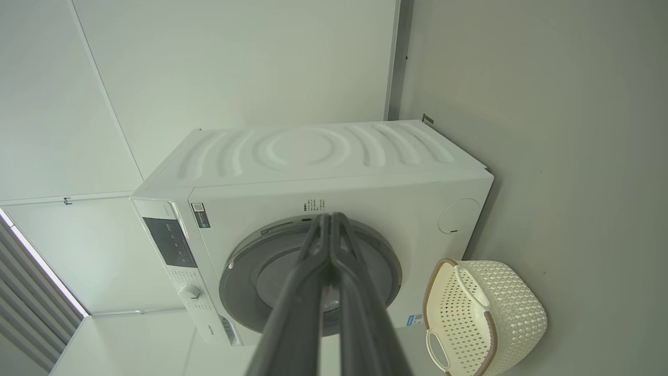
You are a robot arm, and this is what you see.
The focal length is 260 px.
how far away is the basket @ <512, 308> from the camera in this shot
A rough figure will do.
The camera sees the basket @ <512, 308> at a depth of 49 cm.
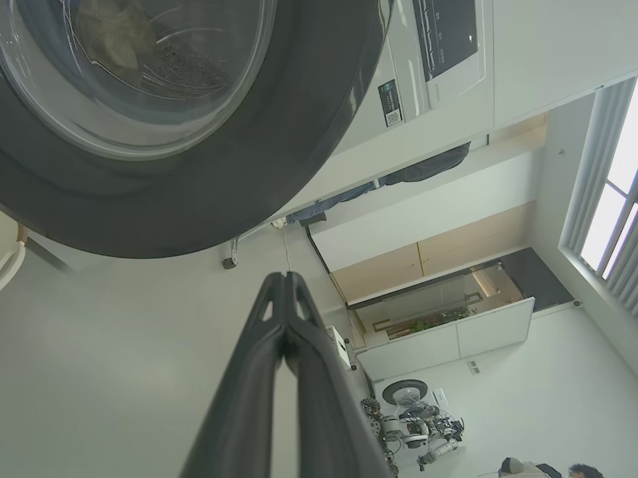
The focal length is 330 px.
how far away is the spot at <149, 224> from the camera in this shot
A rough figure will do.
The camera sees the spot at <149, 224> at a depth of 31 cm.
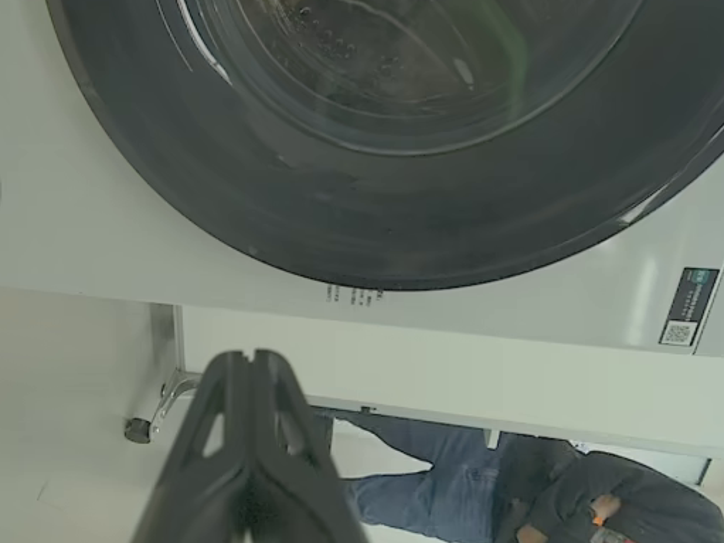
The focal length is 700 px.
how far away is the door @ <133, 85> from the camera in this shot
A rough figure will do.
The camera sees the door @ <133, 85> at a depth of 47 cm.
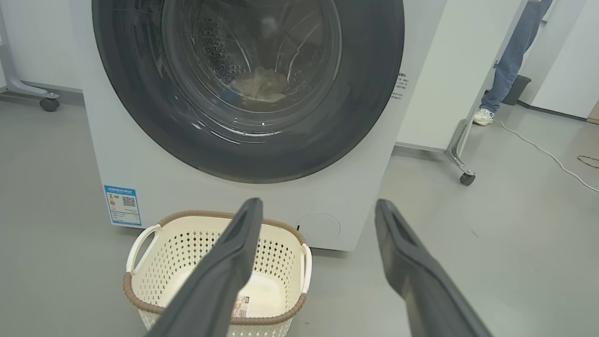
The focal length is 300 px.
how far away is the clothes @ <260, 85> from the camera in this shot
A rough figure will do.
The camera sees the clothes @ <260, 85> at a depth of 63 cm.
